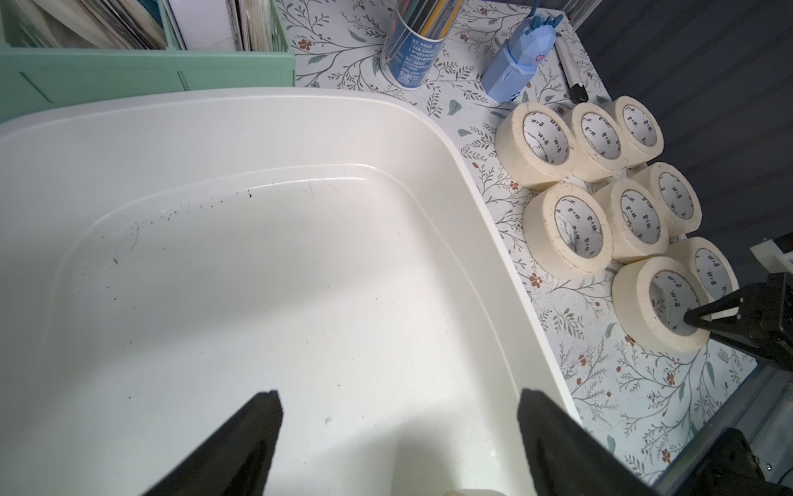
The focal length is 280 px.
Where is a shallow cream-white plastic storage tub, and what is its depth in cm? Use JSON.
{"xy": [243, 242], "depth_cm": 25.1}
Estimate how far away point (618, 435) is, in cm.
32.4
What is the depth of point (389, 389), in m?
0.26
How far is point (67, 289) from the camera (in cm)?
19.9
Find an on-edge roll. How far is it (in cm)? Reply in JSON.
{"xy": [626, 200], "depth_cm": 42.5}
